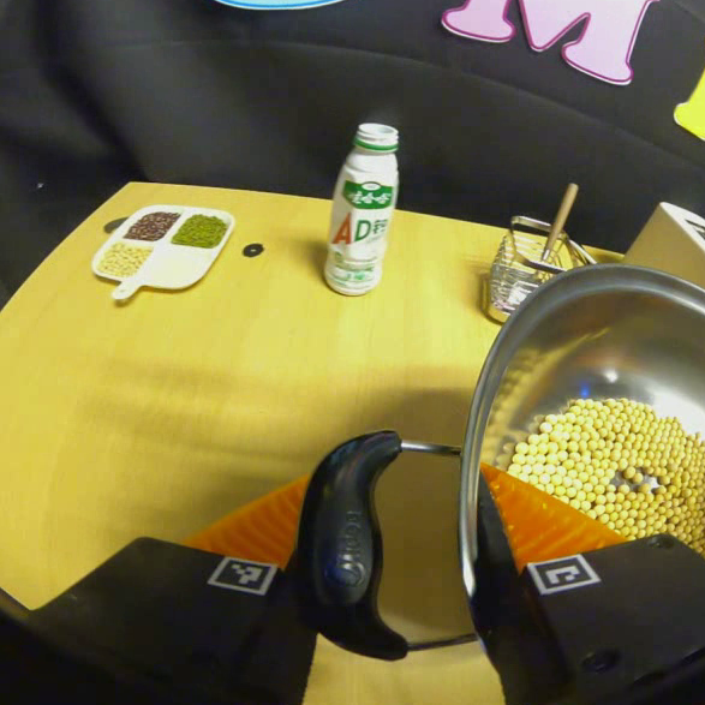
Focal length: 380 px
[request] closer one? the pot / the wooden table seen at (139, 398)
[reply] That would be the pot.
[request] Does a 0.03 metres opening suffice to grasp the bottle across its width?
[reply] No
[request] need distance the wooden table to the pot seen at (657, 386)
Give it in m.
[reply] Around 0.417 metres, point to point.
